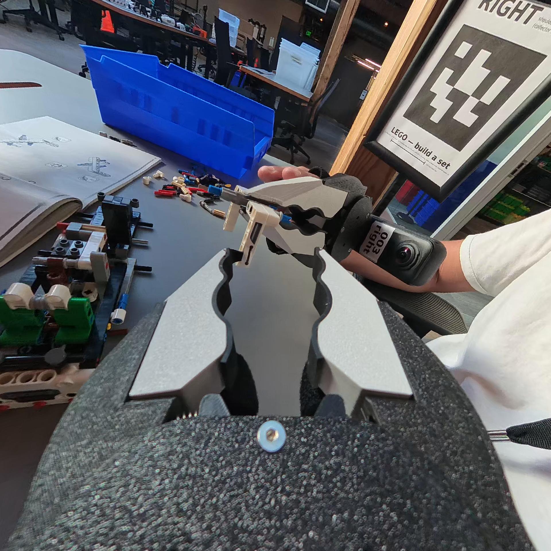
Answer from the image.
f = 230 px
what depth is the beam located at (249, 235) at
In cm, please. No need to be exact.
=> 14
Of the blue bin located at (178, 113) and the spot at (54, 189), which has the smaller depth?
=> spot at (54, 189)
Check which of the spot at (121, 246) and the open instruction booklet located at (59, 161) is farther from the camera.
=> open instruction booklet located at (59, 161)
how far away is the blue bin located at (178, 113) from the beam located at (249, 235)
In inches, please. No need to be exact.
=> 15
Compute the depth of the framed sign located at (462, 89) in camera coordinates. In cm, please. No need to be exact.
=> 44
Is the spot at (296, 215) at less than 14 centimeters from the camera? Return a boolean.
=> false
